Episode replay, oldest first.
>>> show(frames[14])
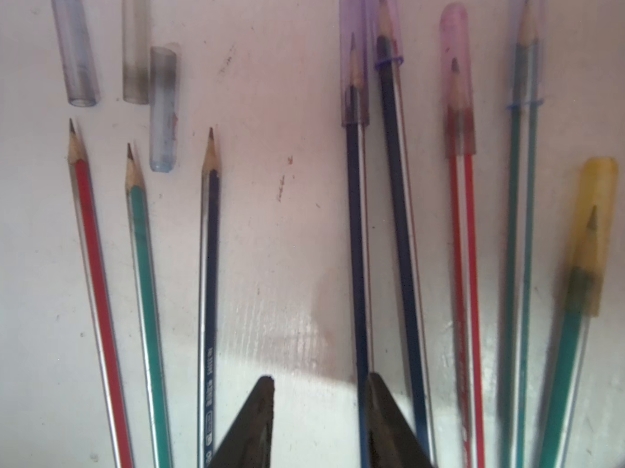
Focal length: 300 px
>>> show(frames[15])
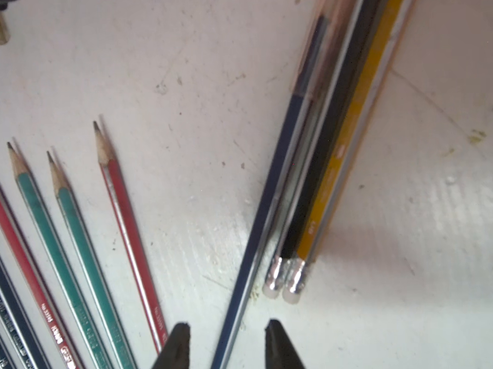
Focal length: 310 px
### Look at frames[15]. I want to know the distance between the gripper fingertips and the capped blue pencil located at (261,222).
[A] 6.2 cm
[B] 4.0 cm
B

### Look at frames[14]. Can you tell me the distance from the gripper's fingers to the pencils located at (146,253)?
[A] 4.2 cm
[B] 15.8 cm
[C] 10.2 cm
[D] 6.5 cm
C

